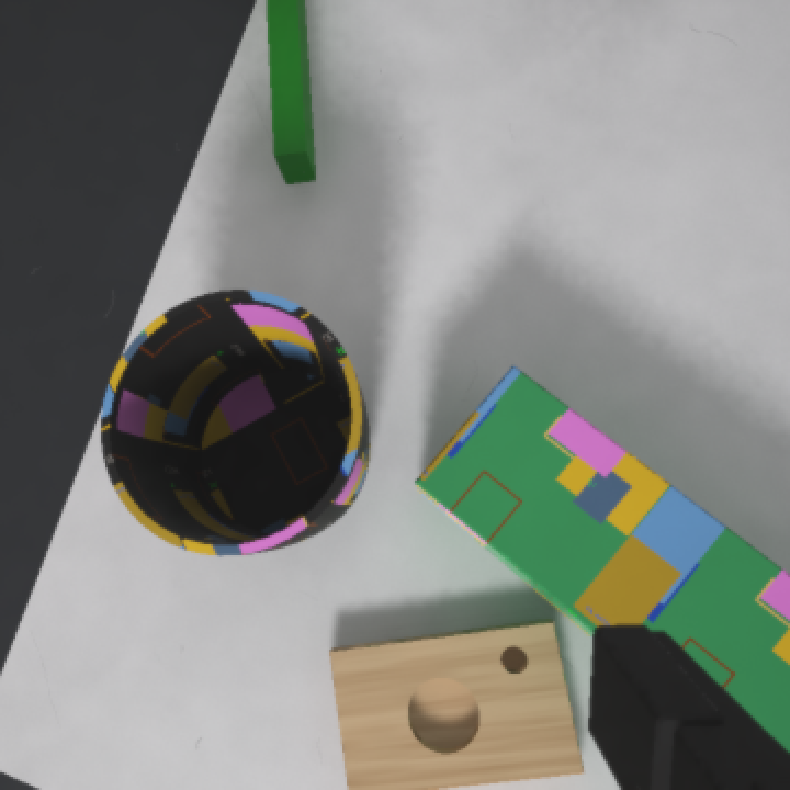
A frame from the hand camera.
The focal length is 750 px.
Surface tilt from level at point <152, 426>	87 deg
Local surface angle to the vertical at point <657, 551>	90 deg
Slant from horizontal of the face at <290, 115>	1 deg
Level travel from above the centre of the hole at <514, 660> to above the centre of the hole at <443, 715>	3.0 cm
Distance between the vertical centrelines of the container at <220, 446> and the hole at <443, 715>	10.8 cm
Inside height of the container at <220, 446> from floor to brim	7.0 cm
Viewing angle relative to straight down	13 deg
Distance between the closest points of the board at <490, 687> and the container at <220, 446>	4.0 cm
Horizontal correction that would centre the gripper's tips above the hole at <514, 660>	5.2 cm
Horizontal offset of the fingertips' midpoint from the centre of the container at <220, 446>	6.7 cm
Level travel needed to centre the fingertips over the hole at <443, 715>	4.2 cm
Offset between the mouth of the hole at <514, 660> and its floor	0.8 cm
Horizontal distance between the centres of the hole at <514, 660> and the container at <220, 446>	11.0 cm
